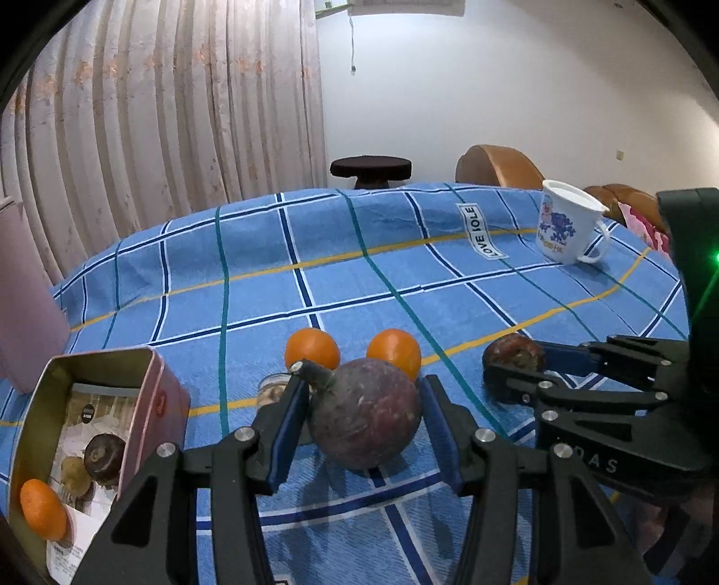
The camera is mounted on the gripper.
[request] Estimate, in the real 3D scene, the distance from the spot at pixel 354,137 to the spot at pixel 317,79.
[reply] Best guess: 66.2 cm.
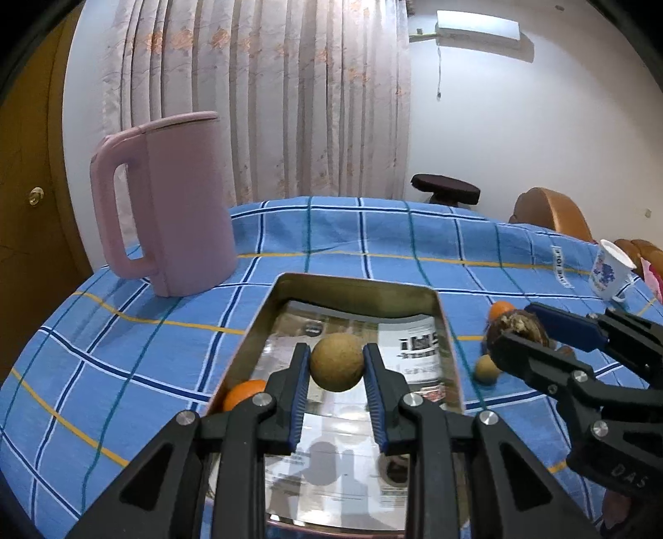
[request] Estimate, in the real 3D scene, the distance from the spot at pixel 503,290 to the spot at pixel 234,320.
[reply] Best guess: 34.7 cm.
